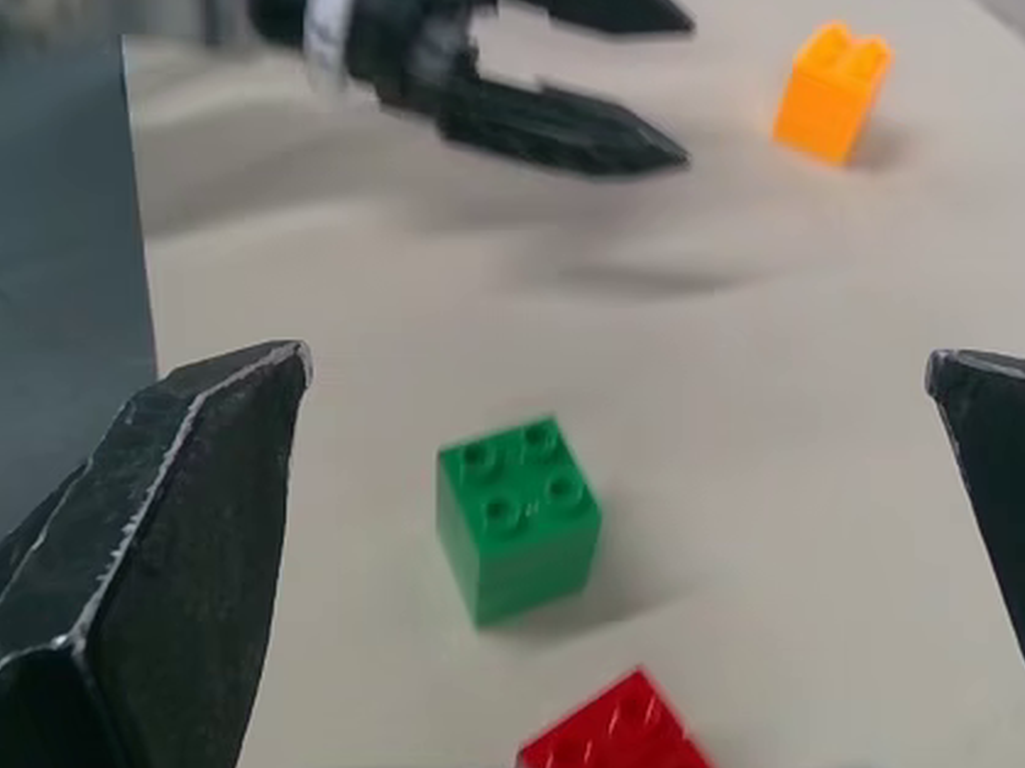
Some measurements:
Query: How wide is the orange-yellow cube at (837, 72), for grasping purposes?
1) 1 cm 2) 2 cm 3) 3 cm
Result: 3
Query: Determine whether the orange-yellow cube at (837, 72) or the green cube at (517, 502) is closer to the camera.
1) the green cube 2) the orange-yellow cube
Result: 1
Query: Could you tell me how long the orange-yellow cube at (837, 72) is in the real world?
1) 9 cm 2) 4 cm
Result: 2
